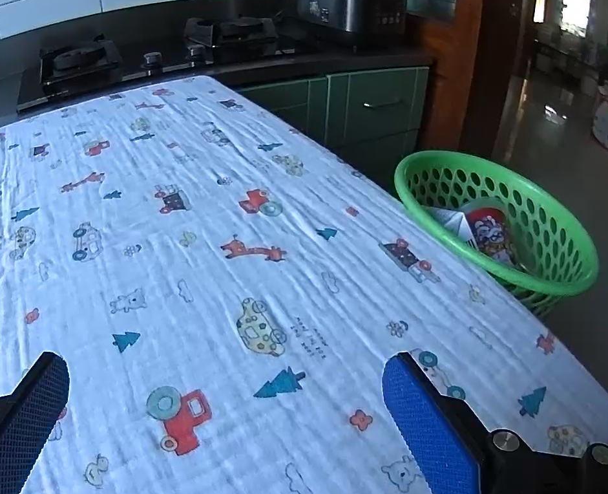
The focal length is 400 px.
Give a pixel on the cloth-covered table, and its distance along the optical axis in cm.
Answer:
[126,248], 30.8 cm

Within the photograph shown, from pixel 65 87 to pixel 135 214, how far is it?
592 millimetres

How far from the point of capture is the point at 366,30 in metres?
0.963

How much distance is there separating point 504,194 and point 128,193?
0.497m

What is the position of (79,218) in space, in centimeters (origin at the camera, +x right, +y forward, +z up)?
(-21.1, 33.5, 2.7)

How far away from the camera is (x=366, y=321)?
0.273 meters

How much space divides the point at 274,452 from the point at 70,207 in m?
0.307

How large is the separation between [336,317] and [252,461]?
117mm

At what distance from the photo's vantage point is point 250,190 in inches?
15.26

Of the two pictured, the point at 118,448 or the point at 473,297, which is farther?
the point at 473,297

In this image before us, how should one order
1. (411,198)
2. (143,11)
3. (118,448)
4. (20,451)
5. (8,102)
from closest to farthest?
(20,451), (118,448), (411,198), (8,102), (143,11)

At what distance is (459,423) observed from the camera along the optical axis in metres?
0.081

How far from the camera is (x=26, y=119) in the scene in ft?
1.757

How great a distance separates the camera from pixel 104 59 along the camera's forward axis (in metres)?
0.804

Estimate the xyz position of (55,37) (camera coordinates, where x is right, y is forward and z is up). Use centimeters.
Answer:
(-70.7, 89.5, 63.8)

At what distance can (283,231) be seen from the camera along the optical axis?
342 millimetres

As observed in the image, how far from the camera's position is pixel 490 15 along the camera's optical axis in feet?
3.065

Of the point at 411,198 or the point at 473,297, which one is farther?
the point at 411,198
